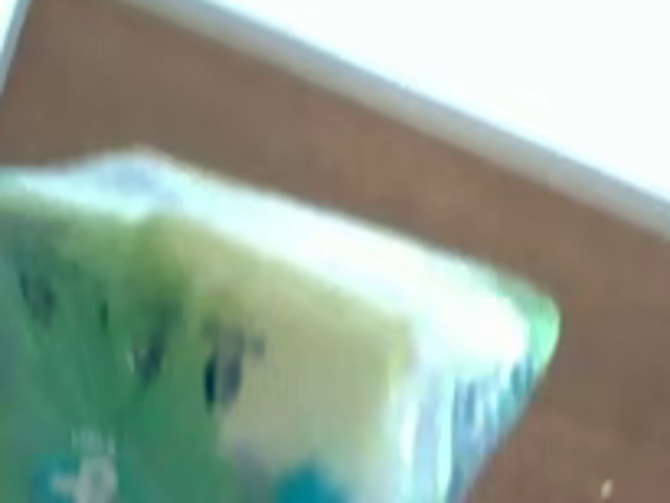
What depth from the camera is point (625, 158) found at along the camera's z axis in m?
0.327

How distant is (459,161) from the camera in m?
0.336

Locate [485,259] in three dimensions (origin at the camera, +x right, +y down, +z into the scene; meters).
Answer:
(0.046, 0.002, 0.329)

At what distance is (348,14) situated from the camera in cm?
29.5

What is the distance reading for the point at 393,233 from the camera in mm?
319

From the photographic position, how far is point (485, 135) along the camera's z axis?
335 mm

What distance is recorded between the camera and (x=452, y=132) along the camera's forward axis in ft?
1.093

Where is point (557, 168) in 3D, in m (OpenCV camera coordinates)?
(0.071, -0.027, 0.344)

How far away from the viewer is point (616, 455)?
32.4 cm

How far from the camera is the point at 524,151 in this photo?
0.340 metres

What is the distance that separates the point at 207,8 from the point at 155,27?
0.054ft

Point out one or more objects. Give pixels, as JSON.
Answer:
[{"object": "green packet", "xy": [220, 422]}]

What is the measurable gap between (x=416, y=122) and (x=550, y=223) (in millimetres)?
54
